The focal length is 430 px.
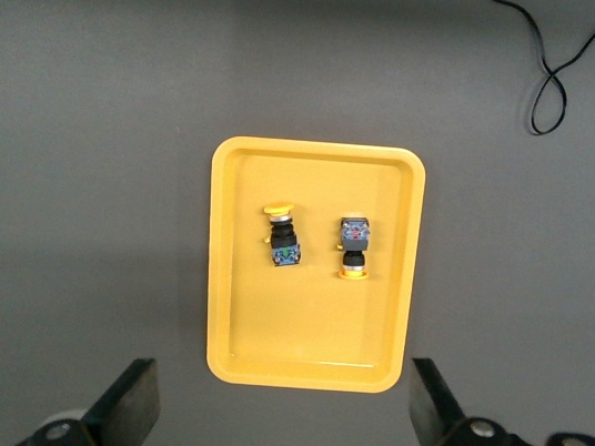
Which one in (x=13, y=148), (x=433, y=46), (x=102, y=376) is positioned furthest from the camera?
(x=102, y=376)

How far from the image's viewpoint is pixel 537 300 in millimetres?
583

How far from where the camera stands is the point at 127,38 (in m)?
0.538

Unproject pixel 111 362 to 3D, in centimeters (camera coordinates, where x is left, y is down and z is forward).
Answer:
(26.9, 20.2, 62.2)

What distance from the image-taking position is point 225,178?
1.773 feet

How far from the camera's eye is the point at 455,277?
0.581m

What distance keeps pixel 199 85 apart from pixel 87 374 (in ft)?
1.452

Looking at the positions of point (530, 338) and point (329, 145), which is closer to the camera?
point (329, 145)

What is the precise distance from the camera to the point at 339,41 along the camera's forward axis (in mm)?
530

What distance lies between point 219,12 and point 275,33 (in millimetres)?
74

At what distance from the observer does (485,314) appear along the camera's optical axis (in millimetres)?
589

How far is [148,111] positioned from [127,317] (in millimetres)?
287

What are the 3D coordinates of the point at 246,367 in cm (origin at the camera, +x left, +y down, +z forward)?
(7.1, 20.3, 60.1)

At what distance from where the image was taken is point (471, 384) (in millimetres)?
610

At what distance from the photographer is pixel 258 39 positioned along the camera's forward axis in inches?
20.97

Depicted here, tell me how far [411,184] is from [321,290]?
0.609 ft

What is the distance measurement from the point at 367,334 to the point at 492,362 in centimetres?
18.3

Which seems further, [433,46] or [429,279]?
[429,279]

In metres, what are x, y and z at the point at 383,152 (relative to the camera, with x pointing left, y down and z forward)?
(-0.106, -0.087, 0.530)

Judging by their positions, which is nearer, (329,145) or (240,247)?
(329,145)

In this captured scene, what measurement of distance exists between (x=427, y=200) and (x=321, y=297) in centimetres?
19.4

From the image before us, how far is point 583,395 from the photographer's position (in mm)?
607

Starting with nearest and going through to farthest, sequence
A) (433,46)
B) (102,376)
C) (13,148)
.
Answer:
(433,46) → (13,148) → (102,376)
